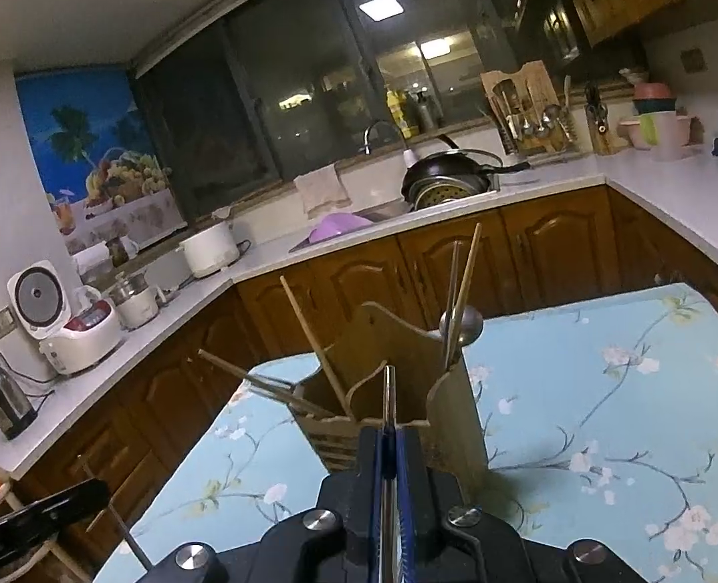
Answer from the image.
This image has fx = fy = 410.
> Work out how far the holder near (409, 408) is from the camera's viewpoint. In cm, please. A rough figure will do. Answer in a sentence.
The holder near (409, 408) lies at roughly 36 cm from the camera.
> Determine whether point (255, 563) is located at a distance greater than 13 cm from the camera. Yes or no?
No.
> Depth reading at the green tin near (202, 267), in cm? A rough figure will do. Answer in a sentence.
I can't tell, because I don't see any green tin.
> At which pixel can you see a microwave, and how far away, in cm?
I can't tell, because I don't see any microwave.
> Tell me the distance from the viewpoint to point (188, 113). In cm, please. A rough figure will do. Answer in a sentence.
The distance between the camera and point (188, 113) comes out to 215 cm.
